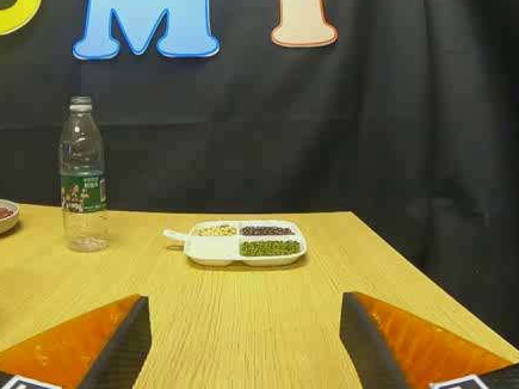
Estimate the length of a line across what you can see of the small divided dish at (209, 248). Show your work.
True size ≈ 15.0 cm
Opposite edges: (183, 242), (306, 242)
Size in pixels = 306 - 183 = 123 px
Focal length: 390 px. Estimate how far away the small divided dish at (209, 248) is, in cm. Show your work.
Depth = focal length · true size / size in pixels = 390 · 15.0 / 123 = 47.6 cm
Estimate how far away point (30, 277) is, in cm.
36.5
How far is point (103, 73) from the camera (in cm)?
83.4
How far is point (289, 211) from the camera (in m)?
0.885
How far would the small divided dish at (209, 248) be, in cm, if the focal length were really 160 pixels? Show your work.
Depth = focal length · true size / size in pixels = 160 · 15.0 / 123 = 19.5 cm
